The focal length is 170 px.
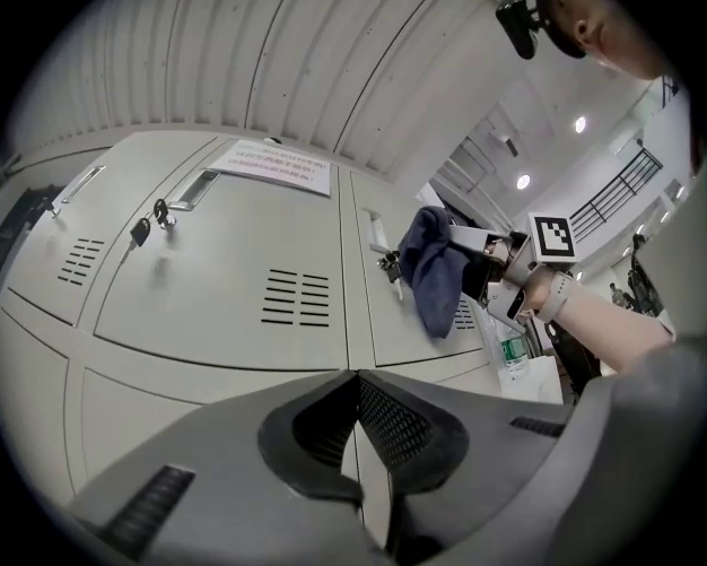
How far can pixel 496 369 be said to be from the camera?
26.7 centimetres

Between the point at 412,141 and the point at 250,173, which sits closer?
the point at 250,173

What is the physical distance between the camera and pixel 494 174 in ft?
10.173

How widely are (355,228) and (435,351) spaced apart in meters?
0.225

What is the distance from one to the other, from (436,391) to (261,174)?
1.136ft

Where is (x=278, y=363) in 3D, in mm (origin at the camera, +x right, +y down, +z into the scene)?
(-66, 71, 136)

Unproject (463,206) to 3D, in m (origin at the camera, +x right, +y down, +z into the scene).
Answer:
(2.779, -1.952, 3.660)

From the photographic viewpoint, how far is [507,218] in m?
4.034

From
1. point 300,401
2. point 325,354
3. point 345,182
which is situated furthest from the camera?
point 345,182

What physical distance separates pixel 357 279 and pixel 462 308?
233mm

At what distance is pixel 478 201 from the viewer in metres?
3.695

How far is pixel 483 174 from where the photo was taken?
124.34 inches

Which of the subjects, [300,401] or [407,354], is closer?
[300,401]

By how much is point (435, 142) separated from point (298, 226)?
131.4 centimetres

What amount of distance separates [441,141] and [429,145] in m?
0.088

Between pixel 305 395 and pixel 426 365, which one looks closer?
pixel 305 395

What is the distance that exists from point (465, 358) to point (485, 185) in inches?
203.88

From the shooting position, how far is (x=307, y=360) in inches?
5.82

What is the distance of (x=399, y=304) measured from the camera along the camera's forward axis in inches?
9.14

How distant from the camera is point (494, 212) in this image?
3.917m

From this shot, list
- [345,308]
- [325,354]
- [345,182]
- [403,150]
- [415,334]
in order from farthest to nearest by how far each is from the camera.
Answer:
[403,150] > [345,182] > [415,334] > [345,308] > [325,354]

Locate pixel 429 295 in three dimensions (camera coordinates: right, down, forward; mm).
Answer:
(103, 17, 219)

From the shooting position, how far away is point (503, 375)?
328mm
